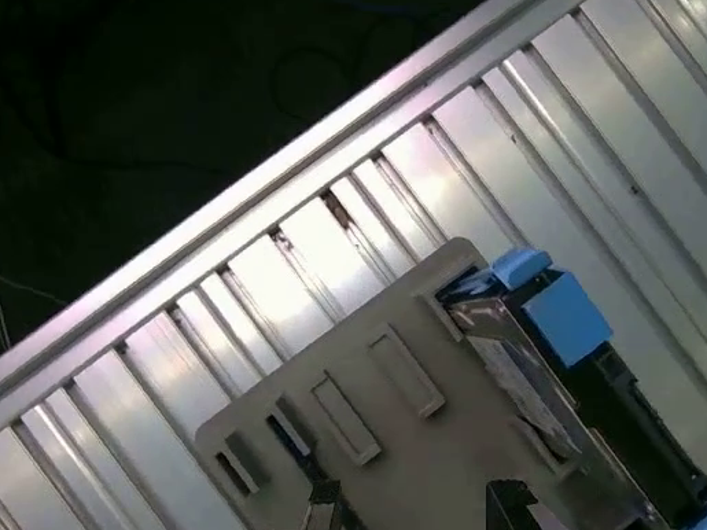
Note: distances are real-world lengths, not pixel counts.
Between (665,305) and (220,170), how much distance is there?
1.01 meters

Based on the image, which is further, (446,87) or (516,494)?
(446,87)

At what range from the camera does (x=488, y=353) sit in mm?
272

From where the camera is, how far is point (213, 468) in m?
0.31

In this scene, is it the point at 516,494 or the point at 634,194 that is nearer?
the point at 516,494

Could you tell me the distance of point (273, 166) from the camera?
34.9cm

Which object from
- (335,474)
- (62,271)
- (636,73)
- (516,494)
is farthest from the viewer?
(62,271)

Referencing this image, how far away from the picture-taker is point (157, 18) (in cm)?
121.8

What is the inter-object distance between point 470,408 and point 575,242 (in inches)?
4.90

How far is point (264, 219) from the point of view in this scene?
34.8 centimetres

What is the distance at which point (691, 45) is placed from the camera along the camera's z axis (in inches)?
13.65

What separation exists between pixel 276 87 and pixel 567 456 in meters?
1.09

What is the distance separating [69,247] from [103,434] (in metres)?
0.98

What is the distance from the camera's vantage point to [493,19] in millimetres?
350

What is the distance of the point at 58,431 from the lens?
0.34m

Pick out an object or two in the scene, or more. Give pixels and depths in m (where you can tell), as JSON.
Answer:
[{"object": "disk", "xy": [522, 372]}, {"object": "plate", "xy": [426, 295], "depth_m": 0.295}]

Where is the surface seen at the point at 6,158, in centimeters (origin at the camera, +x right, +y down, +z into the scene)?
(-74.8, -22.8, 121.7)

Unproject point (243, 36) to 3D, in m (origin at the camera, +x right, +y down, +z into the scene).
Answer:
(-0.236, -0.492, 1.211)
